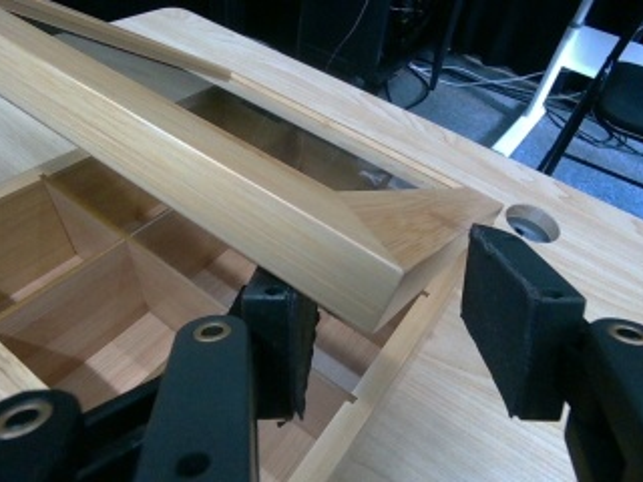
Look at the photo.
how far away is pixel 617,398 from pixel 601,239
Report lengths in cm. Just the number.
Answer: 38.6
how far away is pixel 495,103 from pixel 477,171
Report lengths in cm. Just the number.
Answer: 158.2
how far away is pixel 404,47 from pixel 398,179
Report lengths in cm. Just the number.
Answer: 164.6
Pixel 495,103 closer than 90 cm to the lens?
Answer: No.
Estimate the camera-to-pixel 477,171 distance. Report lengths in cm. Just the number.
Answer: 42.6
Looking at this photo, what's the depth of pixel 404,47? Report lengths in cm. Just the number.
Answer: 172.9
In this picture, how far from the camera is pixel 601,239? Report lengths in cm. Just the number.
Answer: 37.5
